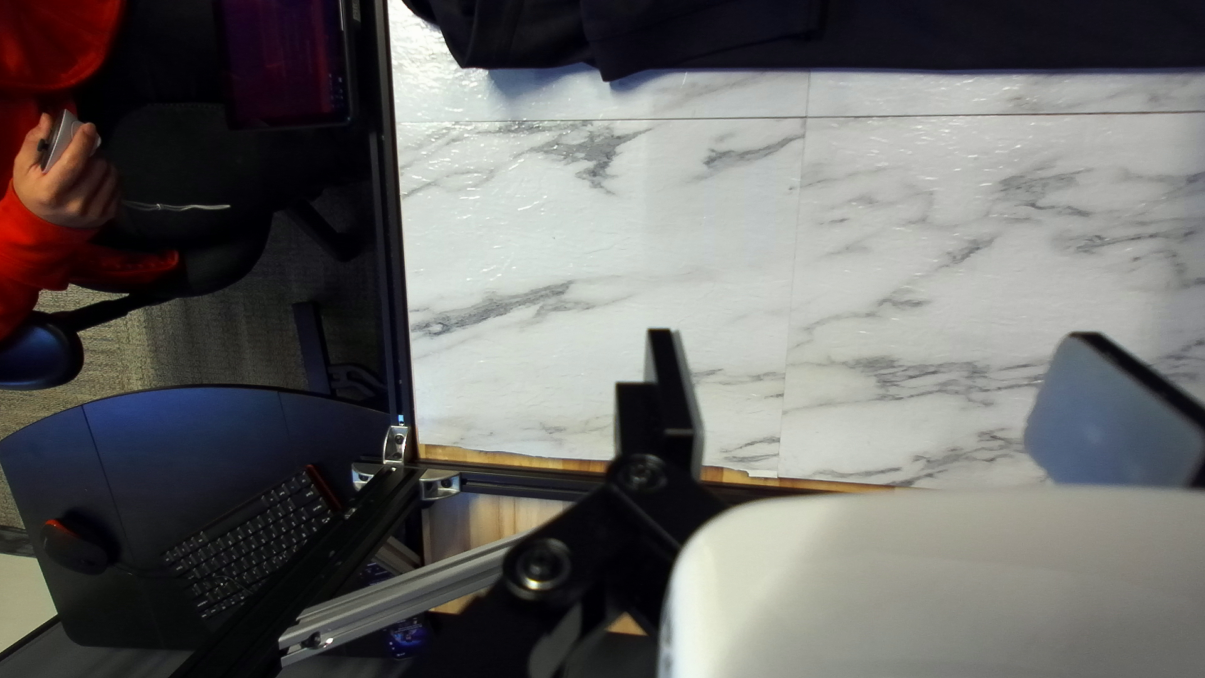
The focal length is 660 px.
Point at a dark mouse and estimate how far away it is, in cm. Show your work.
Pixel: (69, 547)
Edges: (41, 535), (109, 563)
Span in the image = sqrt((109 - 41)^2 + (563 - 535)^2) = 74 px
Real span: about 9.9 cm
Distance from the camera = focal length * real span / span in the image = 660 * 9.9 / 74 = 88.3 cm
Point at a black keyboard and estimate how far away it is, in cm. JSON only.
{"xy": [223, 561], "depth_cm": 88.3}
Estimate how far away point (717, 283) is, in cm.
50.2
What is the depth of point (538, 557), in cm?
9.6
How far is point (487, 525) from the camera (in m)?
0.60
